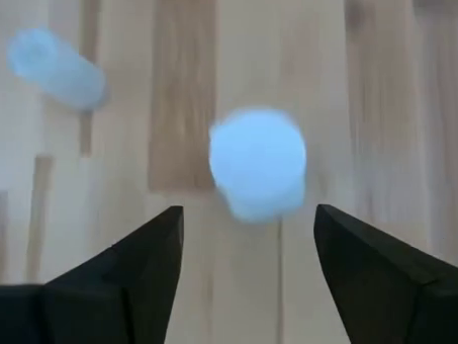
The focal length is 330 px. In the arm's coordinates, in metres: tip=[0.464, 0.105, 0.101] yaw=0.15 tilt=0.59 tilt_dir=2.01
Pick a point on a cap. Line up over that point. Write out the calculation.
Cap: at (257, 171)
Spot straight below the gripper: (268, 226)
Error right in the image ≈ 0.000 m
Error up in the image ≈ 0.020 m
Image right, in the arm's axes = (cos(yaw), sin(yaw)) = (cos(0.15), sin(0.15)) = (0.989, 0.149)
Image up, in the arm's axes = (-sin(yaw), cos(yaw)) = (-0.149, 0.989)
Move = error right × image right + error up × image up = 0.000 × (0.989, 0.149) + 0.020 × (-0.149, 0.989) = (-0.003, 0.020) m
New position = tip + move = (0.464, 0.105) + (-0.003, 0.020) = (0.461, 0.125) m
Length of the move = √((-0.003)² + 0.020²) = 0.02022 m
Lined up to begin with (within 0.02 m)? 0.02022 ≥ 0.02, so no
